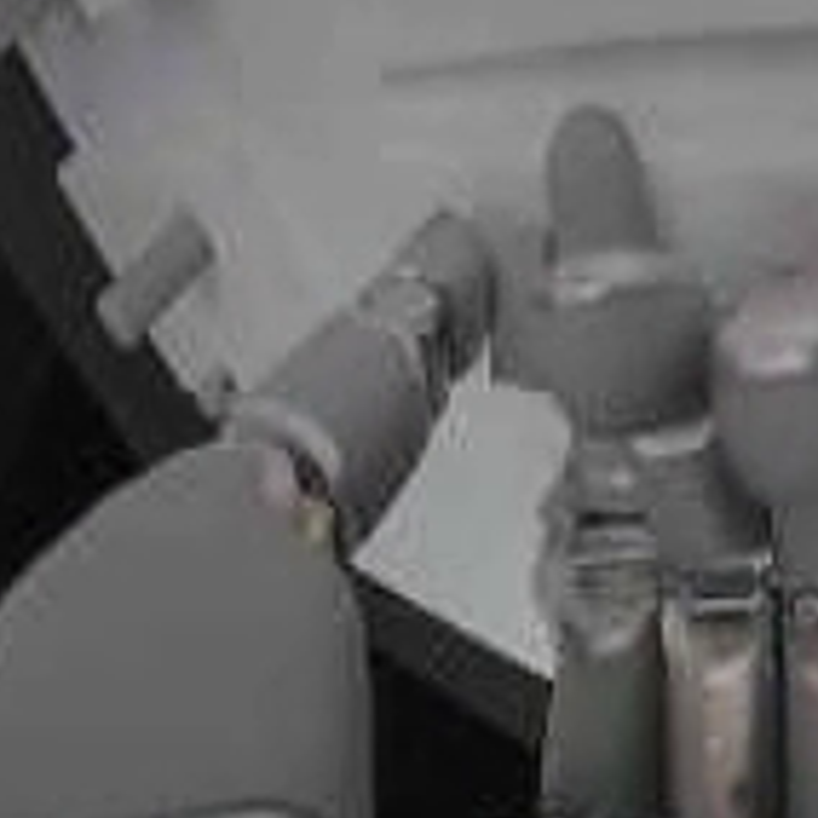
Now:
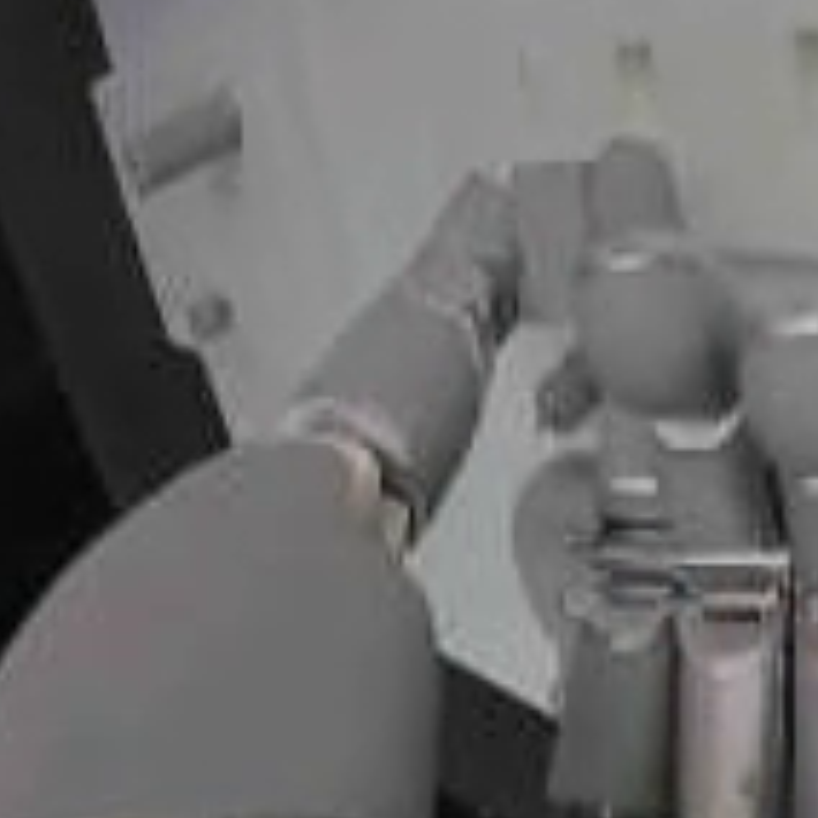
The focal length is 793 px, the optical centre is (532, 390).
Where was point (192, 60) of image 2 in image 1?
[148, 175]
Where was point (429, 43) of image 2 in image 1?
[386, 189]
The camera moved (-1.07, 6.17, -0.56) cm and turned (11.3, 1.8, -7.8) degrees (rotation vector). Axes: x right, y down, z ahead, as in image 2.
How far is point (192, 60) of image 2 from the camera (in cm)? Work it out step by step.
Match in image 1: (148, 175)
Lens distortion: too large to triangulate
Estimated depth ~ 23.9 cm
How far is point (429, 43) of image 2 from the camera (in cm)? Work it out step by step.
Match in image 1: (386, 189)
Lens distortion: too large to triangulate
Estimated depth ~ 18.6 cm
